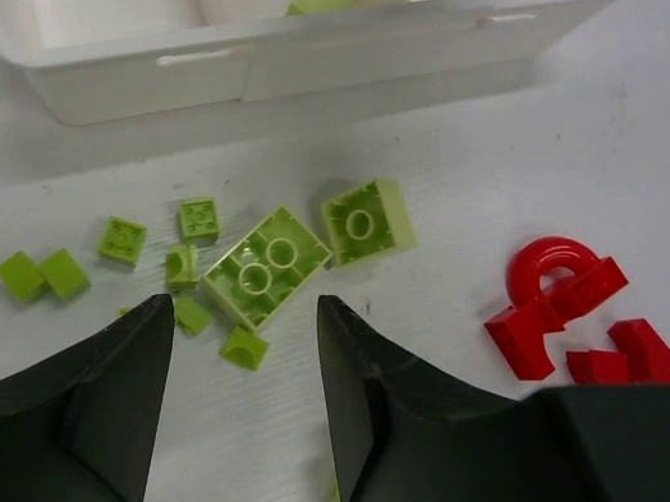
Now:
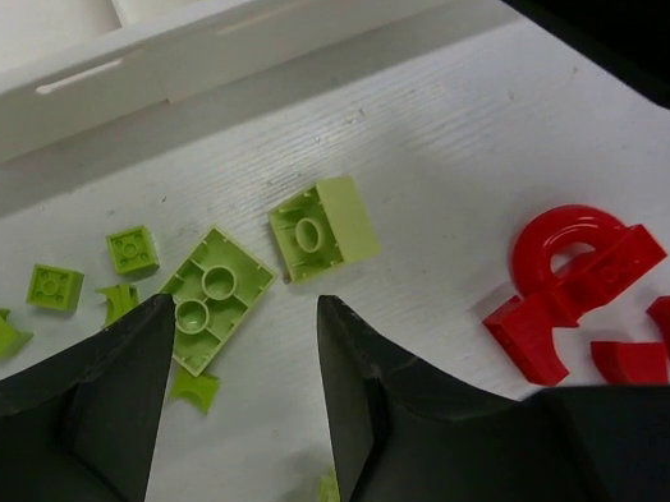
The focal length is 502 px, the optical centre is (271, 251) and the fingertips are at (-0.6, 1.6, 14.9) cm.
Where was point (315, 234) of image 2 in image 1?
[366, 224]
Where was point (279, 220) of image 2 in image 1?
[330, 212]
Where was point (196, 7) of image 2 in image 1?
[300, 19]
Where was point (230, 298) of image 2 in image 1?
[289, 268]
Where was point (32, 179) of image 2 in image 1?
[108, 144]
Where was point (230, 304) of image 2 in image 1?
[287, 275]
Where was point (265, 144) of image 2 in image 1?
[317, 152]
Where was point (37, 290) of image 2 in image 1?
[108, 240]
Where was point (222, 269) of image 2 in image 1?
[284, 243]
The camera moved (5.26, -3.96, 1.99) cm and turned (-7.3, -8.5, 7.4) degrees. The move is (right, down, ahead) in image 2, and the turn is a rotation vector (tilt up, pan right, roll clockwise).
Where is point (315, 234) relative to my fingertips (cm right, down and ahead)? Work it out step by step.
In image 1: (366, 224)
Lens distortion: small
With the camera's turn undone = (366, 224) rotated by (7.3, 8.5, -7.4) degrees = (439, 139)
Parallax in x = 439 - 315 = 124 px
Pixels from centre = 439 - 271 = 168 px
Depth = (focal length * move right - pixels from centre * move ahead) / parallax = (502 * 5.26 - 168 * 1.99) / 124 = (2640.52 - 334.32) / 124 = 2306.2 / 124 = 18.6 cm
Right of the camera = (x - centre x) * depth / focal length = (315 - 271) * 18.6 / 502 = 1.6 cm
Down from the camera = (y - centre y) * depth / focal length = (234 - 251) * 18.6 / 502 = -0.6 cm
From the fingertips = (right, down, depth) - fingertips = (1.6, -0.6, 18.6) - (-0.6, 1.6, 14.9) = (2.2, -2.2, 3.7) cm
Would the fingertips close on that exact spot? no
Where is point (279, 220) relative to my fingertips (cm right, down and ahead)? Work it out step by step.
In image 1: (330, 212)
Lens distortion: small
With the camera's turn undone = (330, 212) rotated by (7.3, 8.5, -7.4) degrees = (399, 132)
Parallax in x = 399 - 279 = 120 px
Pixels from centre = 399 - 271 = 128 px
Depth = (focal length * move right - pixels from centre * move ahead) / parallax = (502 * 5.26 - 128 * 1.99) / 120 = (2640.52 - 254.72) / 120 = 2385.8 / 120 = 19.9 cm
Right of the camera = (x - centre x) * depth / focal length = (279 - 271) * 19.9 / 502 = 0.3 cm
Down from the camera = (y - centre y) * depth / focal length = (220 - 251) * 19.9 / 502 = -1.2 cm
From the fingertips = (right, down, depth) - fingertips = (0.3, -1.2, 19.9) - (-0.6, 1.6, 14.9) = (0.9, -2.8, 5.0) cm
Would the fingertips close on that exact spot? no
